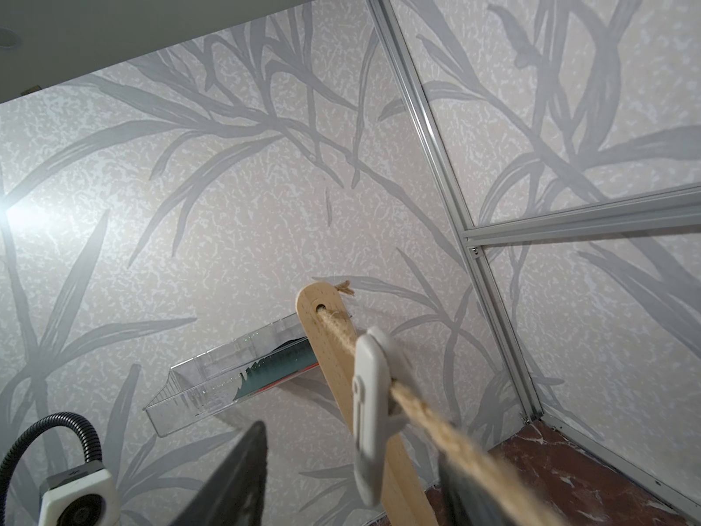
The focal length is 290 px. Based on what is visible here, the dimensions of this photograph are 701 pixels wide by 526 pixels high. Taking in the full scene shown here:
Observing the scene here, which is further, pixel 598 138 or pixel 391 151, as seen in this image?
pixel 391 151

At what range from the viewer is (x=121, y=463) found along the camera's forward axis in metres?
0.557

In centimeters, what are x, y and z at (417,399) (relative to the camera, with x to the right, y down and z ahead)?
(1.9, 3.6, 8.3)

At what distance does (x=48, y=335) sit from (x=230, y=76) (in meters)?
0.563

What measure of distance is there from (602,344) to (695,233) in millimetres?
211

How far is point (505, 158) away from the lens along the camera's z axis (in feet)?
1.584

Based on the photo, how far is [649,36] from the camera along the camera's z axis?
0.275 m

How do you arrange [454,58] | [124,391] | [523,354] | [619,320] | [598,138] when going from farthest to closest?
[523,354] > [124,391] > [454,58] > [619,320] > [598,138]

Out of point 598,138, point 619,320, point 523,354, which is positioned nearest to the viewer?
point 598,138

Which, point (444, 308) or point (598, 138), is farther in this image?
point (444, 308)

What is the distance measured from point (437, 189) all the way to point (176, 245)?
1.790 feet

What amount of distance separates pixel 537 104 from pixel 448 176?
0.232 metres

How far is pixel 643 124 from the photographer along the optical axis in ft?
0.991

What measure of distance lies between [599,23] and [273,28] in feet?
1.785

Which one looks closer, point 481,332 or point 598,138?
point 598,138

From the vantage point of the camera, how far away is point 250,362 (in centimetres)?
57.3

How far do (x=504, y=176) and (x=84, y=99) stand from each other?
29.96 inches

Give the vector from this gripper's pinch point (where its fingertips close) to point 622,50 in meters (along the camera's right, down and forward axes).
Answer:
(0.271, -0.249, 0.201)

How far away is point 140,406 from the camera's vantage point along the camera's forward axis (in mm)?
562

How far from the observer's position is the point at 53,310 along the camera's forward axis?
53.7 cm

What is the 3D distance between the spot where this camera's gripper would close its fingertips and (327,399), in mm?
564

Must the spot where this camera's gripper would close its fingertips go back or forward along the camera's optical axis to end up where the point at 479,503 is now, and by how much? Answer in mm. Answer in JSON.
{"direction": "back", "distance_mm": 28}

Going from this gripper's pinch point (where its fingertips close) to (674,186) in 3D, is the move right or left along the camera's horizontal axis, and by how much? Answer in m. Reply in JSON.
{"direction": "right", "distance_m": 0.326}

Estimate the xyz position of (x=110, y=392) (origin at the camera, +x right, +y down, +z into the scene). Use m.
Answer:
(-0.451, 0.227, 0.553)

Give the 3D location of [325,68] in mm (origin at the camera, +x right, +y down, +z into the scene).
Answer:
(-52, -374, 611)

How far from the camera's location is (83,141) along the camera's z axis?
1.773 ft

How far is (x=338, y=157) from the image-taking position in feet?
2.021
